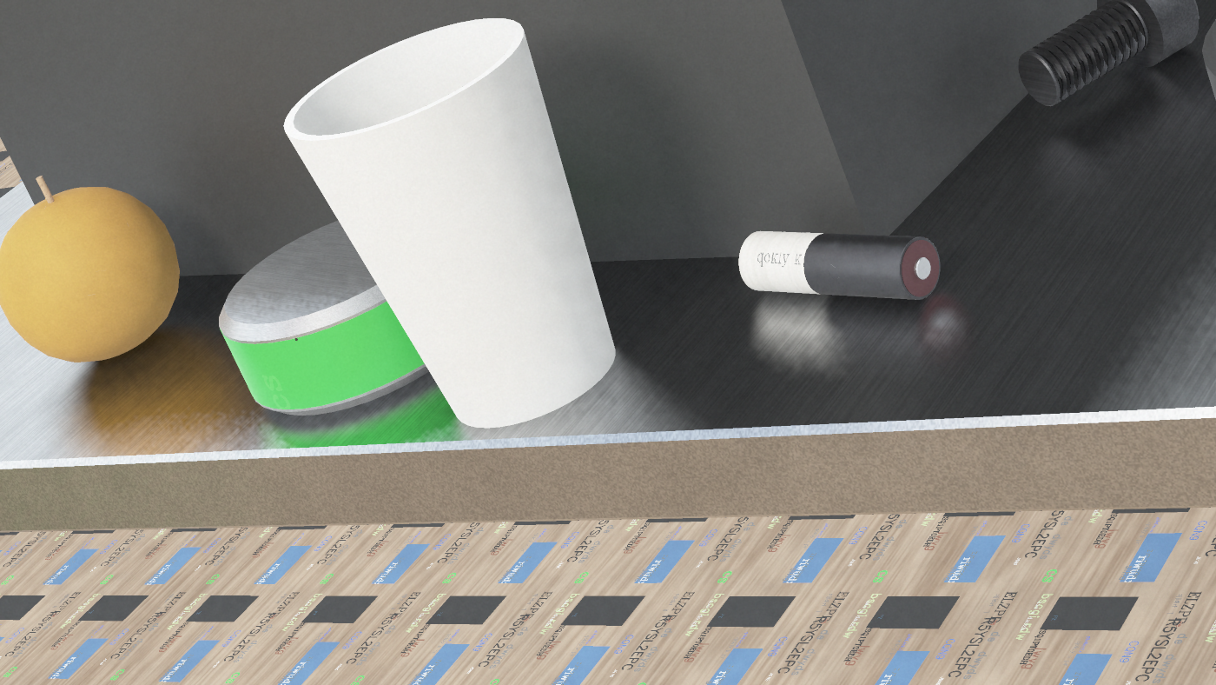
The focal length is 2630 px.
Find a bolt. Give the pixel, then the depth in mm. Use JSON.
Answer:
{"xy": [1106, 44], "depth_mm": 835}

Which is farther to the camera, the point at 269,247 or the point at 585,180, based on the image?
the point at 269,247

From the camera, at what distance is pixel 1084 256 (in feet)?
2.46

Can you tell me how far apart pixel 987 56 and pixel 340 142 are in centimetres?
22.9

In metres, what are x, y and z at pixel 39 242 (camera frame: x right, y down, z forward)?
(-0.203, -0.035, 0.939)

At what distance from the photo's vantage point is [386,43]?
881 mm

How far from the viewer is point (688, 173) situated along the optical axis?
83.3 cm

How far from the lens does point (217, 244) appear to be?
1000mm

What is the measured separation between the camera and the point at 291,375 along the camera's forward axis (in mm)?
843

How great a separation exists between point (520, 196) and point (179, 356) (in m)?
0.23

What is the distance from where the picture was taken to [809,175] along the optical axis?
803mm

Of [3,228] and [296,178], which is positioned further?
[3,228]

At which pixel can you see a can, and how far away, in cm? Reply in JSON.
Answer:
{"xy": [316, 329], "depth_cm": 83.2}

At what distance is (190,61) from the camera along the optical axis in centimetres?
94.8

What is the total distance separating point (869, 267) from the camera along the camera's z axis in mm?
762

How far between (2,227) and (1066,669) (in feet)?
3.34

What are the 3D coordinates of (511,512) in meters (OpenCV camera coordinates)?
(-0.029, 0.052, 0.798)

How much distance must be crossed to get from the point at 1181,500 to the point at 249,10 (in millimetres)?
397
